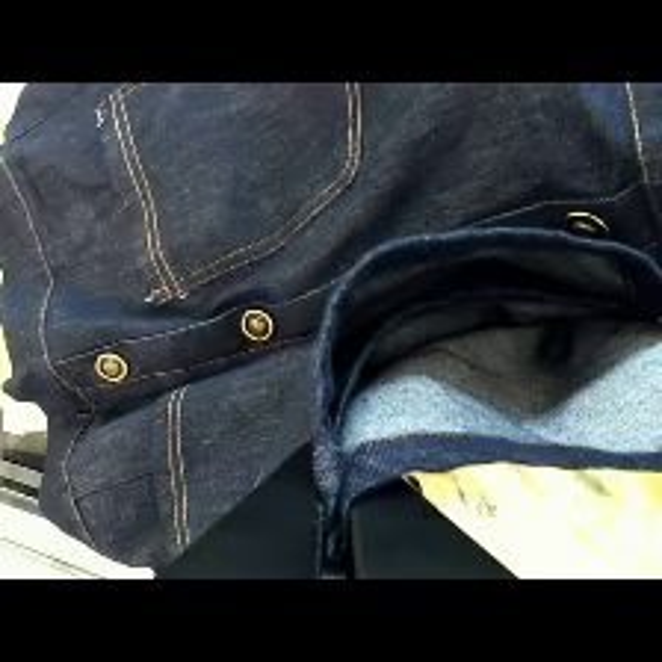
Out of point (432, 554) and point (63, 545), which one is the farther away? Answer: Point (63, 545).
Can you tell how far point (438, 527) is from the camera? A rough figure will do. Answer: About 12cm.
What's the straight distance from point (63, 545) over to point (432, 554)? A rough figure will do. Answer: About 44cm.
